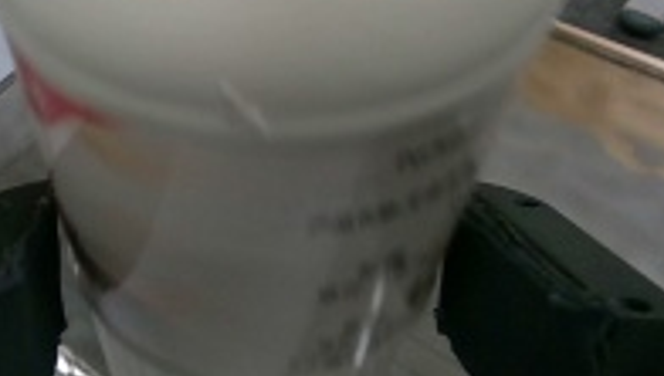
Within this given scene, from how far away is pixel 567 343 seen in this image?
0.259ft

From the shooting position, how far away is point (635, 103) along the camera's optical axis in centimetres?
21.5

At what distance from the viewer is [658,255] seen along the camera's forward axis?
9.65 inches

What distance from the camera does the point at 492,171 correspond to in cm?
25.8

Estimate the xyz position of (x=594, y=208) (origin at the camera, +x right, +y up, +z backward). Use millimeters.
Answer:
(79, -6, -246)

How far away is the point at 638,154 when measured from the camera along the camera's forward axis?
0.739 feet

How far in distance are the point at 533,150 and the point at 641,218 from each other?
0.036 meters

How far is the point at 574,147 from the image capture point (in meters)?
0.234

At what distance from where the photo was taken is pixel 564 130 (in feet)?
0.763

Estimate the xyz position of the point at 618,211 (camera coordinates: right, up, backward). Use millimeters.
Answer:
(84, -7, -242)

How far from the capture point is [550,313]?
8.1 centimetres

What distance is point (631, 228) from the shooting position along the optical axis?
0.244 metres

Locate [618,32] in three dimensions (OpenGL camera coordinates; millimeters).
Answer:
(461, 258, -1328)
